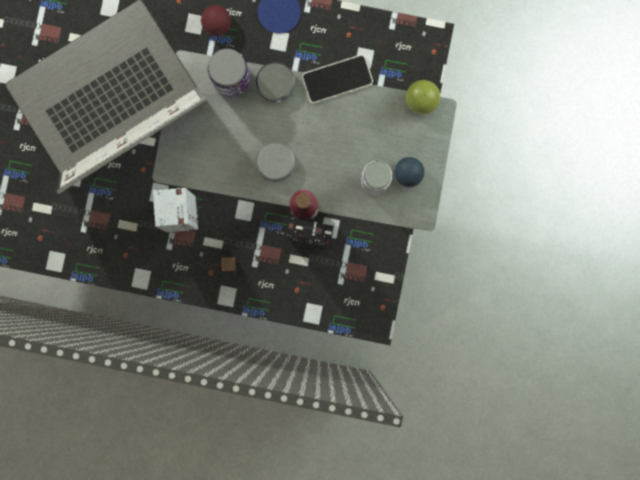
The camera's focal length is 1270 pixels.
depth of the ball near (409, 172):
2.73 meters
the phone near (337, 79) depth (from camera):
2.79 meters
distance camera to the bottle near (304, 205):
2.56 meters
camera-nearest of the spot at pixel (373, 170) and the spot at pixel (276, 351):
The spot at pixel (373, 170)
